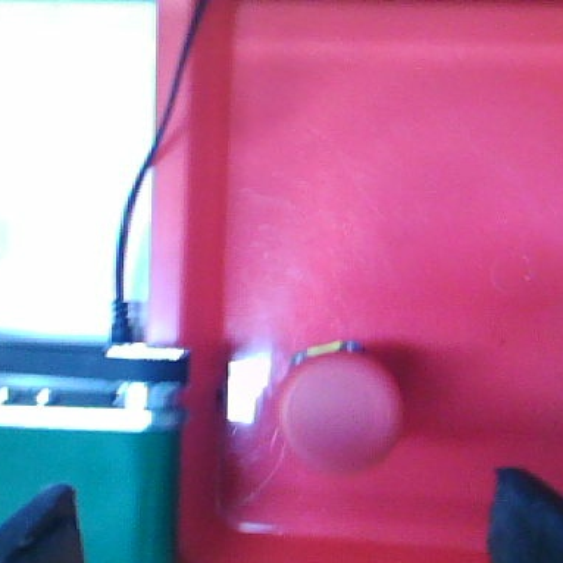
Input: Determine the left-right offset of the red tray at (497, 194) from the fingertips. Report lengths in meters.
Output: 0.080 m to the right
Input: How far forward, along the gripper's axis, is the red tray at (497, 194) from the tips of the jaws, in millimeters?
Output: approximately 182 mm
